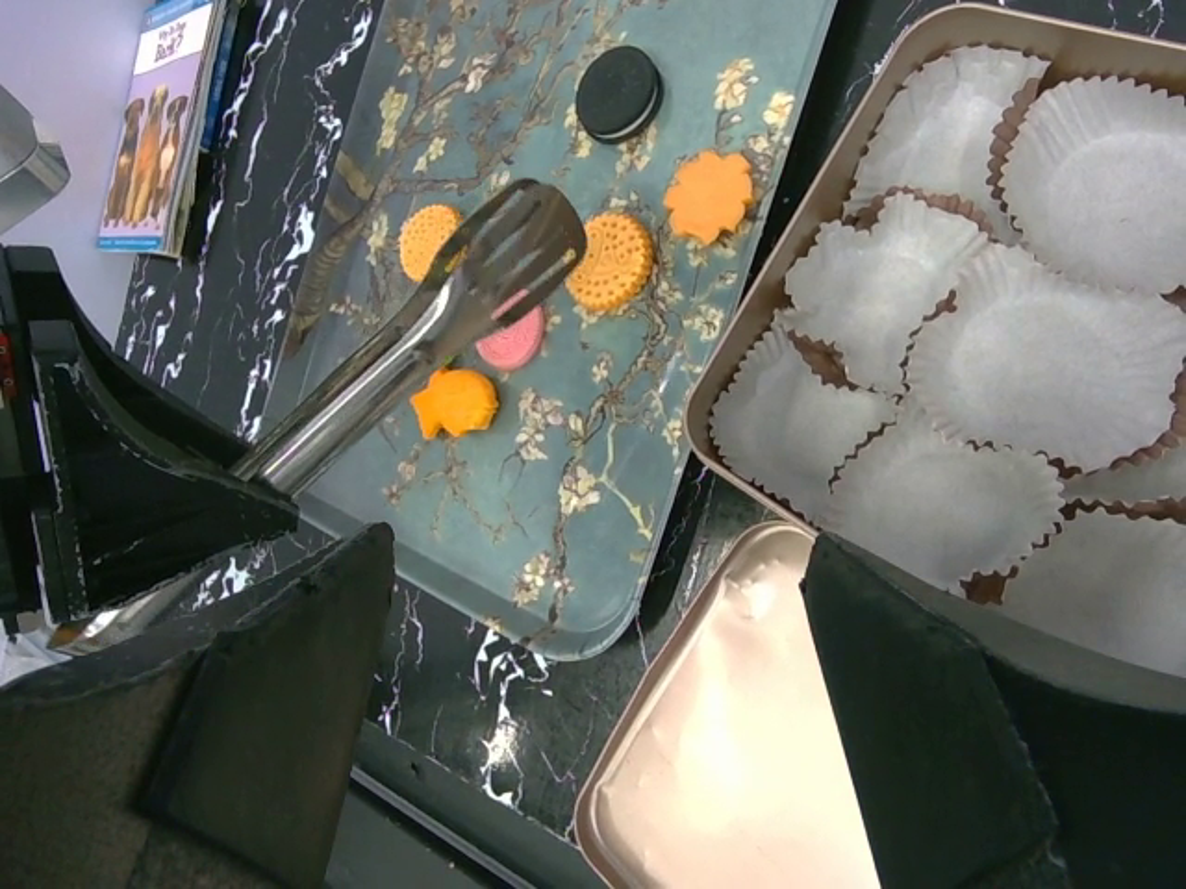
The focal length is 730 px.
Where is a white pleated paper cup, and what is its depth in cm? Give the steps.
Position in the image: (1094, 175)
Edges: (1093, 78), (1093, 282)
Apparent span = 282 − 78 = 204 px
True span ≈ 6.9 cm
Depth = focal length × true span / apparent span = 730 × 6.9 / 204 = 24.7 cm
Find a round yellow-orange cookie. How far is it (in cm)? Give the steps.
Position in the image: (612, 273)
Edges: (596, 313), (628, 216)
Apparent span = √((628 − 596)² + (313 − 216)²) = 102 px
True span ≈ 4.9 cm
Depth = focal length × true span / apparent span = 730 × 4.9 / 102 = 35.1 cm
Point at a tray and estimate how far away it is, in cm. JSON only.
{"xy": [529, 519], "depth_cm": 37.8}
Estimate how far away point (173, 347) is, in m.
0.59
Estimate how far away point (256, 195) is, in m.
0.55
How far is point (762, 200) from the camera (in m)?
0.31
